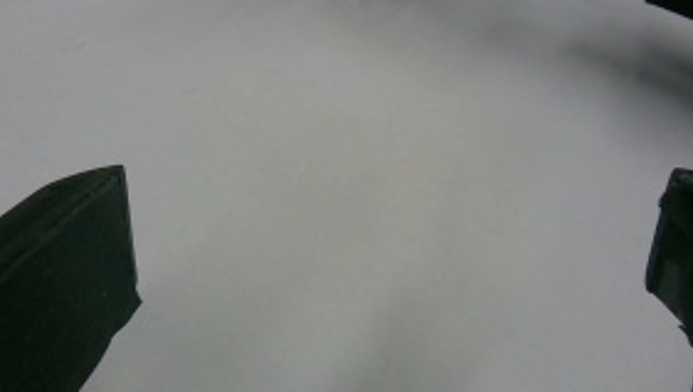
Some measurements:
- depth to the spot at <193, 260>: 22.8 centimeters
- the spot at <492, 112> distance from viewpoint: 32.5 centimeters
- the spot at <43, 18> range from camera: 32.1 centimeters
